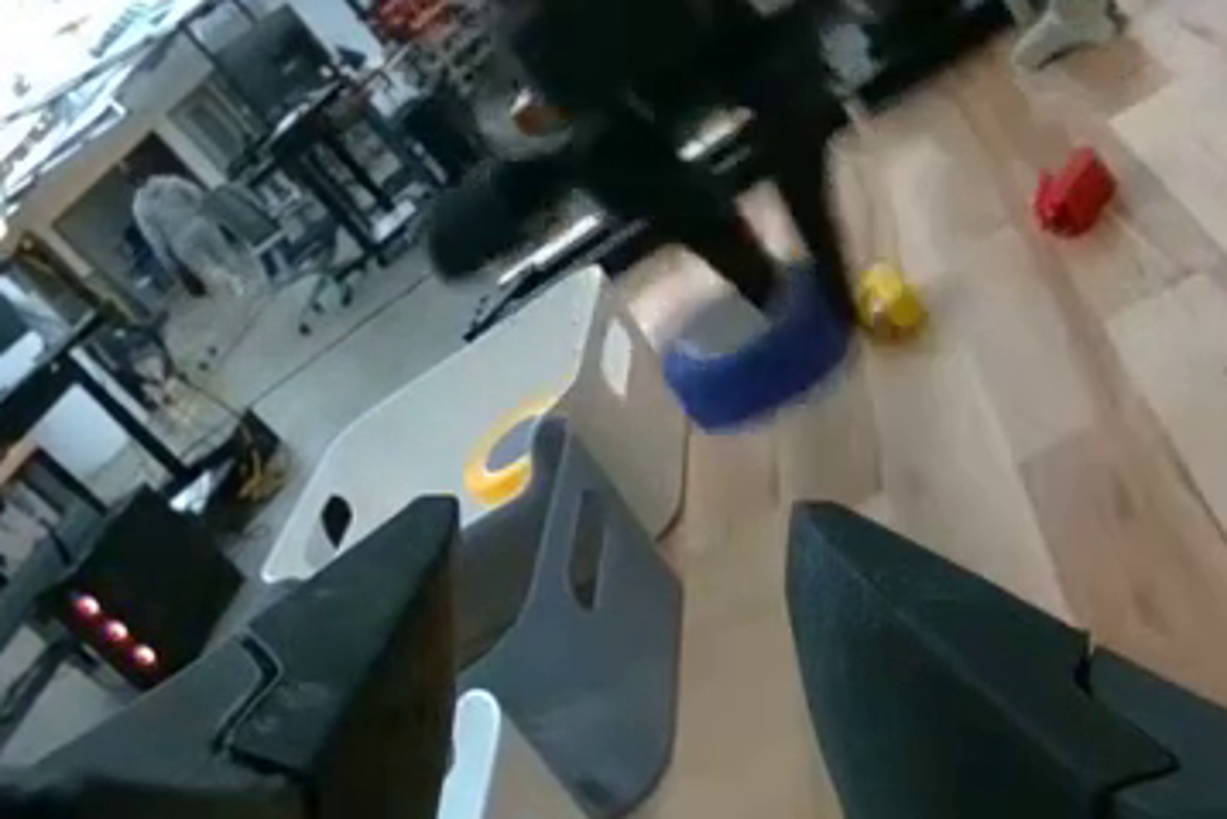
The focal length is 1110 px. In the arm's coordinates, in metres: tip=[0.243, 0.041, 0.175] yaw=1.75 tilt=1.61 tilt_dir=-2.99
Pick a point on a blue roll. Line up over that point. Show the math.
Blue roll: pixel (735, 385)
Spot straight below the gripper: below the image
Gap right in the image ≈ 0.009 m
Gap up in the image ≈ 0.206 m
Image right, in the arm's axes = (cos(yaw), sin(yaw)) = (cos(1.75), sin(1.75)) = (-0.178, 0.984)
Image up, in the arm's axes = (-sin(yaw), cos(yaw)) = (-0.984, -0.178)
Move = gap right · image right + gap up · image up = 0.009 · (-0.178, 0.984) + 0.206 · (-0.984, -0.178) = (-0.204, -0.028) m
Goal = tip + move = (0.243, 0.041) + (-0.204, -0.028) = (0.039, 0.013) m
Distance to move = √((-0.204)² + (-0.028)²) = 0.206 m
Lined up already (within 0.02 m)? 0.206 ≥ 0.02, so no
